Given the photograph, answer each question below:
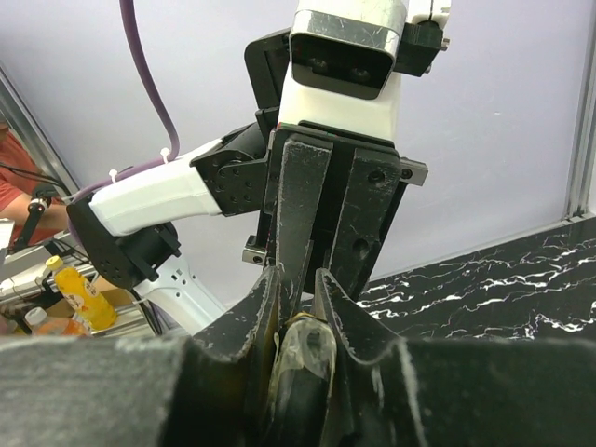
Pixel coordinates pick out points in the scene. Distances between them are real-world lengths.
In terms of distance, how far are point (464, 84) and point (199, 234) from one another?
60.7cm

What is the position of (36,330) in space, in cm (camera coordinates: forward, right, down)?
(70.0, -51.4, 19.9)

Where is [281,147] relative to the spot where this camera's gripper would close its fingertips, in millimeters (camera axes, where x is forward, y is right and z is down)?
(25, -8, -58)

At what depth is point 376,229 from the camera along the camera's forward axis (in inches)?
6.65

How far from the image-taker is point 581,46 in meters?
0.684

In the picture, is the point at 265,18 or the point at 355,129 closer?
the point at 355,129

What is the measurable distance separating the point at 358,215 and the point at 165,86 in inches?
22.87

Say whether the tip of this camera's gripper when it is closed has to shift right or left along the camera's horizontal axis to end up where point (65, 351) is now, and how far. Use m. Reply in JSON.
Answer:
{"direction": "left", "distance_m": 0.020}

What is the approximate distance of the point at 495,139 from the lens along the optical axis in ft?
2.487

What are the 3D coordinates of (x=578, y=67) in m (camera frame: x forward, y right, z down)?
(0.705, 0.541, -0.313)

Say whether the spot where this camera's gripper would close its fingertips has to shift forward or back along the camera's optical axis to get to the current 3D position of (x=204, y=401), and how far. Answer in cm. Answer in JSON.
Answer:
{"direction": "back", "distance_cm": 10.3}

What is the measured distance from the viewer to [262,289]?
0.378ft

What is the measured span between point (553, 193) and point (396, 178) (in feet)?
2.882

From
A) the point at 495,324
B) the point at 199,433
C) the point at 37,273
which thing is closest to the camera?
the point at 199,433

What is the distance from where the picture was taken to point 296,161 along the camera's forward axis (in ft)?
0.536

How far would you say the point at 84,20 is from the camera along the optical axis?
22.03 inches

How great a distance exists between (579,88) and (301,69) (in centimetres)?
82.5

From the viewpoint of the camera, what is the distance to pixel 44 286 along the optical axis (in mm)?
1167

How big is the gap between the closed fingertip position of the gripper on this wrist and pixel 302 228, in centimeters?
2.6

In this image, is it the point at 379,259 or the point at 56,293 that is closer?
the point at 379,259

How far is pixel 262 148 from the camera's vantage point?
0.970 feet

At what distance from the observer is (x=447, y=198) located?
32.07 inches

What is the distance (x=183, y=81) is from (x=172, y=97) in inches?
1.35

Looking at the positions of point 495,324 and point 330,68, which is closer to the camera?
point 330,68

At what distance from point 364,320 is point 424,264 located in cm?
78.3

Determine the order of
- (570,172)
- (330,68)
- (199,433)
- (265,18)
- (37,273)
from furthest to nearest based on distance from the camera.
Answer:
1. (37,273)
2. (570,172)
3. (265,18)
4. (330,68)
5. (199,433)

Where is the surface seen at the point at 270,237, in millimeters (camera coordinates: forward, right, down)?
(195, -17, 5)
